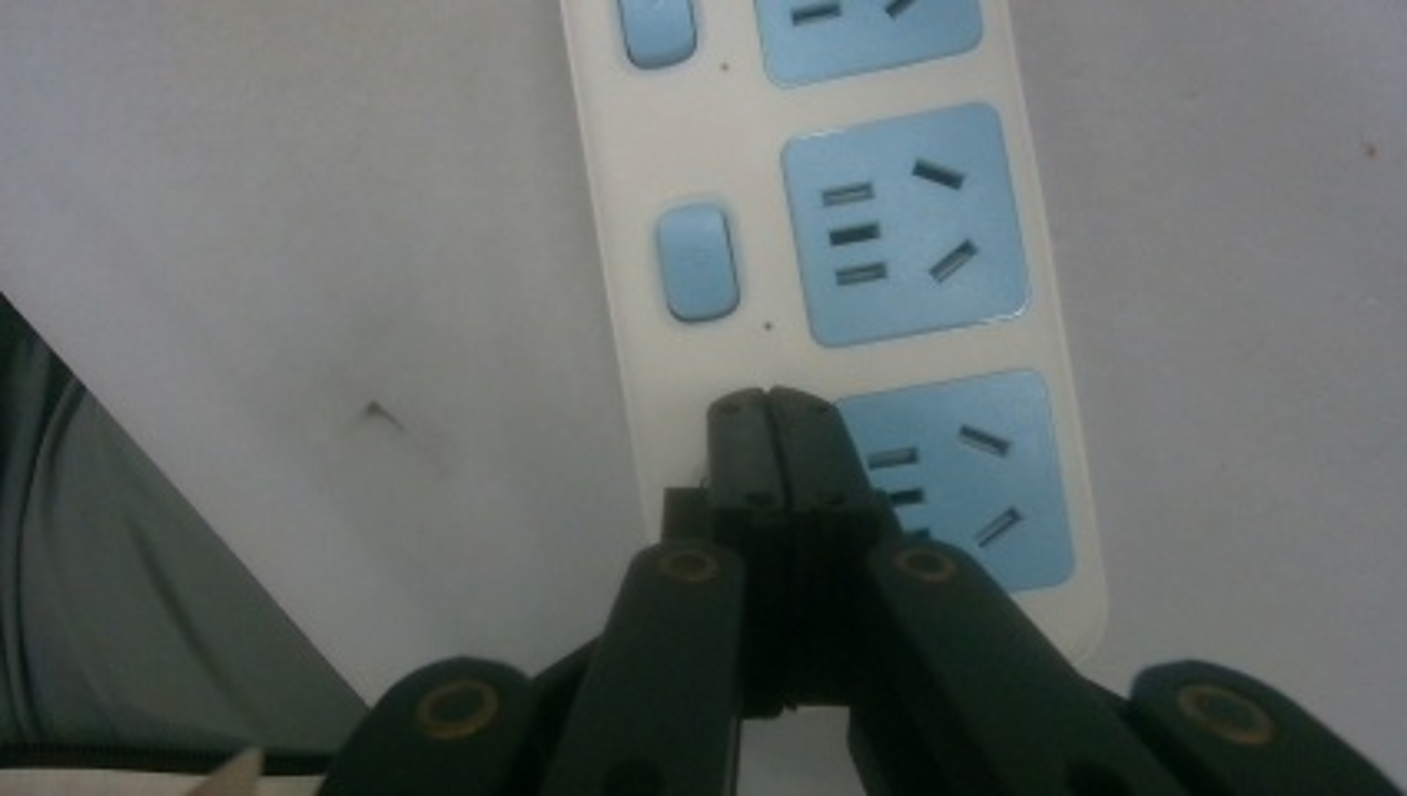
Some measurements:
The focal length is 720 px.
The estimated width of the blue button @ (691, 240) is 12 mm.
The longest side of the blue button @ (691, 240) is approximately 18 mm.
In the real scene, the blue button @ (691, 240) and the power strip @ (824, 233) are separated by 21 mm, point to point.
